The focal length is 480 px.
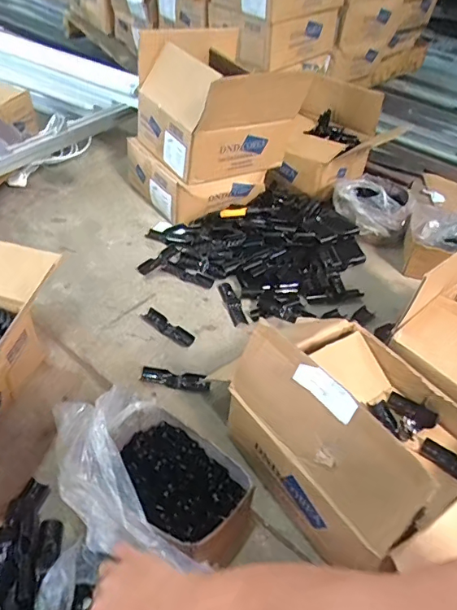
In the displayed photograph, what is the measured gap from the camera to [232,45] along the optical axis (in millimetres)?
1278

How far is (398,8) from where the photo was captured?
5.432 feet

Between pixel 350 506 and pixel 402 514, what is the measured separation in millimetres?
65

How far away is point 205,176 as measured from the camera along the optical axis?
1183mm

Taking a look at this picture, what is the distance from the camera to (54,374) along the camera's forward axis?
2.894 ft

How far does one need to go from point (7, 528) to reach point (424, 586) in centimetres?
56.7

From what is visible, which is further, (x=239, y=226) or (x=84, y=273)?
(x=239, y=226)

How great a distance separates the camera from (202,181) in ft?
3.870

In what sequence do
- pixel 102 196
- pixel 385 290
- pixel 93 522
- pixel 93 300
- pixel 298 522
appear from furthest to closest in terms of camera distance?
pixel 102 196, pixel 385 290, pixel 93 300, pixel 298 522, pixel 93 522

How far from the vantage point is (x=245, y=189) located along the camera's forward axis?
1.285 m

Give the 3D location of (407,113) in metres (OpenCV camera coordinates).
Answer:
(0.703, -0.751, 1.883)

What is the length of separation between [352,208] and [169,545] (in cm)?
94.2

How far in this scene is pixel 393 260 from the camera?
1209mm

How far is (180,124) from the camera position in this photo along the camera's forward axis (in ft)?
3.655

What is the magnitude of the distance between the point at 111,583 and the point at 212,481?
221mm

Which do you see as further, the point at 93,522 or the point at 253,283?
the point at 253,283

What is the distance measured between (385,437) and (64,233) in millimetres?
931

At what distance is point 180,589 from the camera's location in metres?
0.485

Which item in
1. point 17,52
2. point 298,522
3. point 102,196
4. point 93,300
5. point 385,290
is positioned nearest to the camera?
point 298,522

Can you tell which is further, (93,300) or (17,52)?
(17,52)

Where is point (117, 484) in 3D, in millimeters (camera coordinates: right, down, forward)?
(-146, 237, 633)

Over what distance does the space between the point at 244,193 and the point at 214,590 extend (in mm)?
1017

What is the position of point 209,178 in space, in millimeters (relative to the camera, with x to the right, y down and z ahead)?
(-47, -313, 1188)
